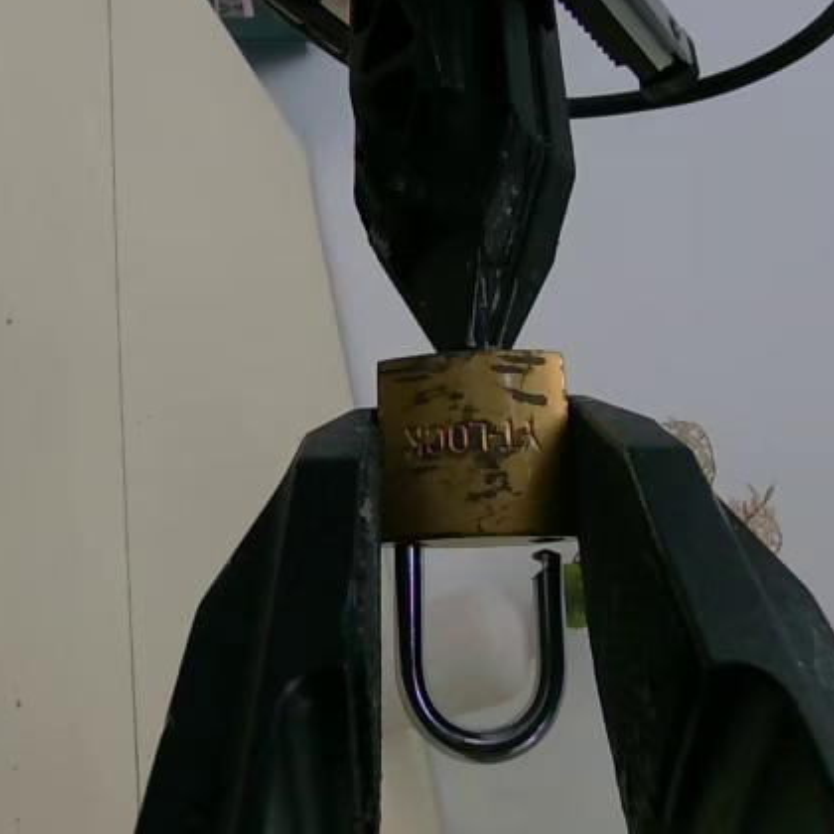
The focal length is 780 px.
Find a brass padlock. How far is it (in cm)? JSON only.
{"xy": [473, 421], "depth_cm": 9.3}
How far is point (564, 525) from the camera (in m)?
0.09
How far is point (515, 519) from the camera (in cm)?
9.1
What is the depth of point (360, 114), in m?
0.11
